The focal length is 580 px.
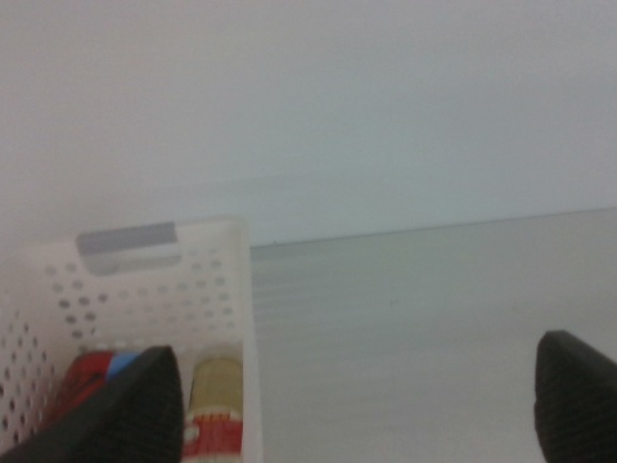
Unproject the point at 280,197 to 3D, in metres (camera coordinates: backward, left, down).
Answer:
(-0.627, 0.029, -0.037)

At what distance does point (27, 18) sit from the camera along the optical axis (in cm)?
51.7

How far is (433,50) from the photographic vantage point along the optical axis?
0.542m

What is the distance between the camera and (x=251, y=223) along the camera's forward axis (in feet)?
2.124

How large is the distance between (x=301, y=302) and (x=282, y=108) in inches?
7.63

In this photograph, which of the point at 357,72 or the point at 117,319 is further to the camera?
the point at 357,72

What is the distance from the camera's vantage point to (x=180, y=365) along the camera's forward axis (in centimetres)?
50.1

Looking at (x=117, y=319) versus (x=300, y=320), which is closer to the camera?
(x=117, y=319)

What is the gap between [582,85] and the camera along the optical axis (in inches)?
22.06

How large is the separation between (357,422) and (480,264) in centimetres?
23.8

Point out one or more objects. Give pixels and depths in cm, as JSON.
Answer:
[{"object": "dustbin", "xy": [154, 275], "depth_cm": 46.2}]

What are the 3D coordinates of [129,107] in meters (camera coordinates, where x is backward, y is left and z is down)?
(-0.566, 0.169, -0.118)

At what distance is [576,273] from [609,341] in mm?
98

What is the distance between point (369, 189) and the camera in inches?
24.56

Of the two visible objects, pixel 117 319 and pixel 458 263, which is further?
pixel 458 263

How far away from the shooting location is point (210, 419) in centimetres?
43.8

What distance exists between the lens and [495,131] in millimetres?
586

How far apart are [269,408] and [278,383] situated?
0.088ft
